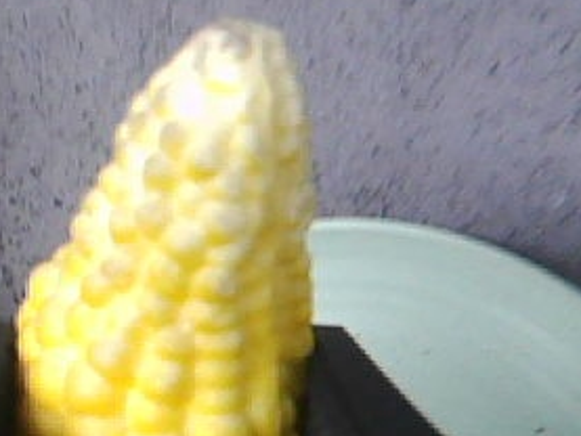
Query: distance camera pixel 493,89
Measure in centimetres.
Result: 34.8
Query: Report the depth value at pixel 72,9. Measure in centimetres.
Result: 36.7
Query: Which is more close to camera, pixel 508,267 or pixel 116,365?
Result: pixel 116,365
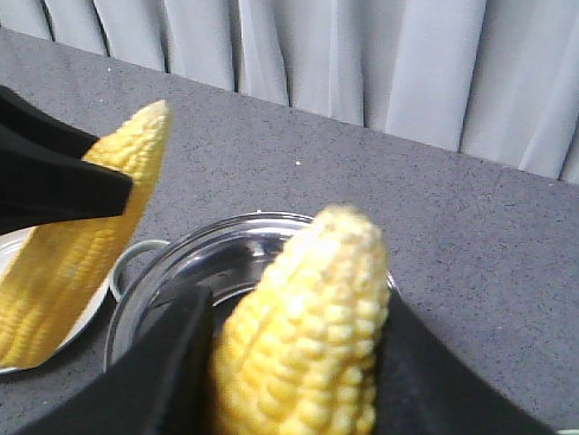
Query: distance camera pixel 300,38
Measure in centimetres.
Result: 77.5
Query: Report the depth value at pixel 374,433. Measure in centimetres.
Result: 7.0
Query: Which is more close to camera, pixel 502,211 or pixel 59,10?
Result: pixel 502,211
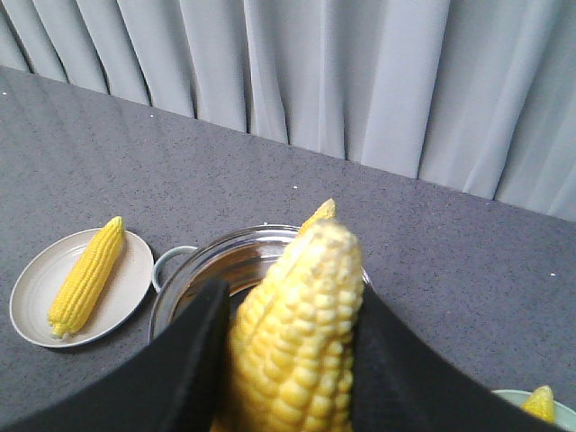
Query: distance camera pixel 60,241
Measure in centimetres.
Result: 69.2
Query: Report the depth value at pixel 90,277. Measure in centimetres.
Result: 61.5
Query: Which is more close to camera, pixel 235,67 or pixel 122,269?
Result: pixel 122,269
